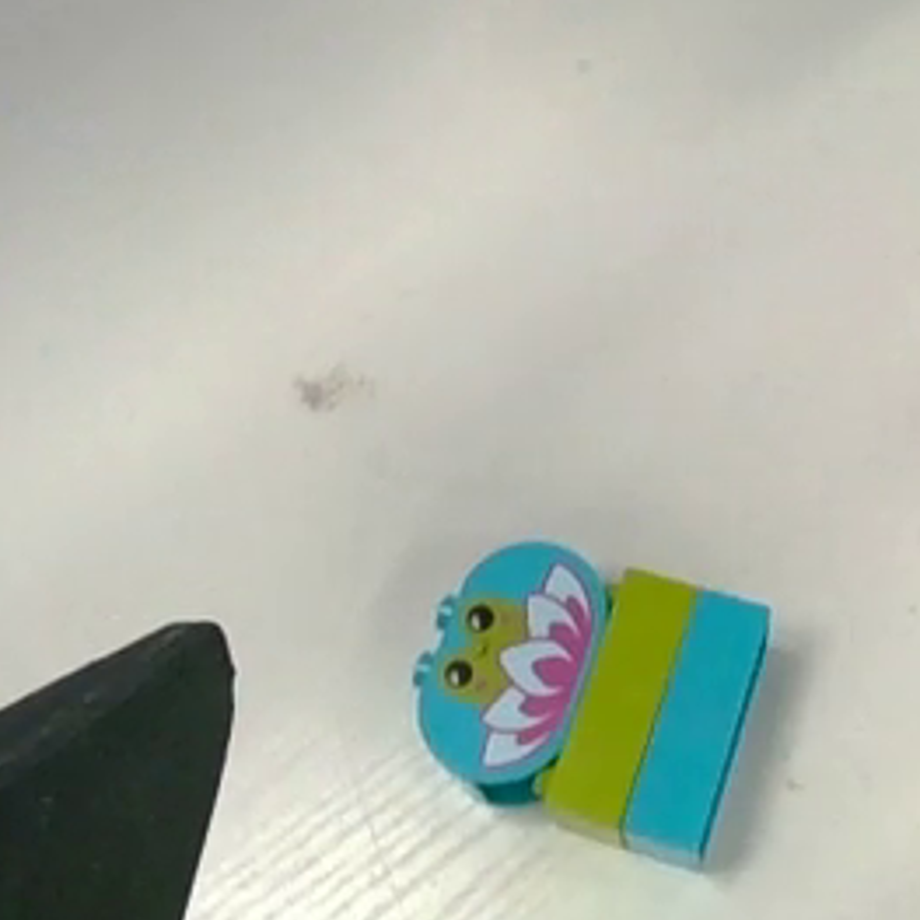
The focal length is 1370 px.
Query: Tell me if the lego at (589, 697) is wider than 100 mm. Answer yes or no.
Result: no
